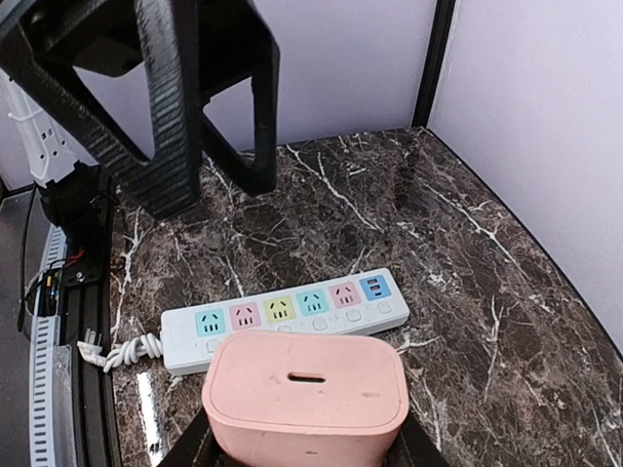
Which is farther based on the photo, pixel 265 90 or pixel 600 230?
pixel 600 230

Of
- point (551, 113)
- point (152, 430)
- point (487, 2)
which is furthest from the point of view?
point (487, 2)

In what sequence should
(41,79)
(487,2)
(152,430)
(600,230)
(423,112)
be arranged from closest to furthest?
(41,79) → (152,430) → (600,230) → (487,2) → (423,112)

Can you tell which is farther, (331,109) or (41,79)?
(331,109)

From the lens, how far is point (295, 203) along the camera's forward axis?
58.8 cm

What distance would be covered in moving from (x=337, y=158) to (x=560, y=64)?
46.5cm

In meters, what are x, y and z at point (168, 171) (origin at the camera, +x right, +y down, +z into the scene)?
(-0.035, -0.015, 0.082)

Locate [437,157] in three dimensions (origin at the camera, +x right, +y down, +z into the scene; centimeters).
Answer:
(27.4, -16.4, 71.8)

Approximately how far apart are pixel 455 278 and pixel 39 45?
21.00 inches

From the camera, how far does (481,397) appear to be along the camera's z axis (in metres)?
0.370

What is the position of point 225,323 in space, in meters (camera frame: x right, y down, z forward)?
(-0.100, 0.106, 0.394)

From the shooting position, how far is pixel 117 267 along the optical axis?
0.472 m

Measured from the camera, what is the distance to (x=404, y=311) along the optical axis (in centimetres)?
42.2

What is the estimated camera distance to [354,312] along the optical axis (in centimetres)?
41.7

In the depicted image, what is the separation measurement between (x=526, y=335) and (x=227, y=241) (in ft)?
1.534

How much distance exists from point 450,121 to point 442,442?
0.826 meters

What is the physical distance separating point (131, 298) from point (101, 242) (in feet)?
0.405

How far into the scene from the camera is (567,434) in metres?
0.325

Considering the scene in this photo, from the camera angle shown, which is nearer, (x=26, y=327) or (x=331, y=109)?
(x=26, y=327)

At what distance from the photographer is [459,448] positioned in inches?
12.88

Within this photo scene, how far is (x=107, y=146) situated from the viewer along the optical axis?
3.15 inches

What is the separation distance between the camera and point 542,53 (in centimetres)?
47.2

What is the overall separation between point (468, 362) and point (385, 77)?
0.626 metres
